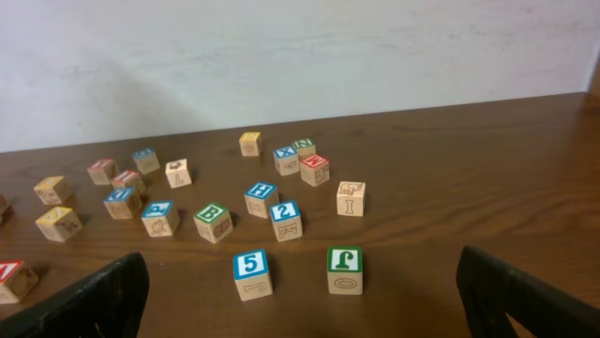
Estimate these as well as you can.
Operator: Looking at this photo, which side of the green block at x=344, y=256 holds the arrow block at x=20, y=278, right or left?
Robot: left
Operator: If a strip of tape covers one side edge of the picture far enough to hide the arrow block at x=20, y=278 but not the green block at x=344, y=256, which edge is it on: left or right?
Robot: left
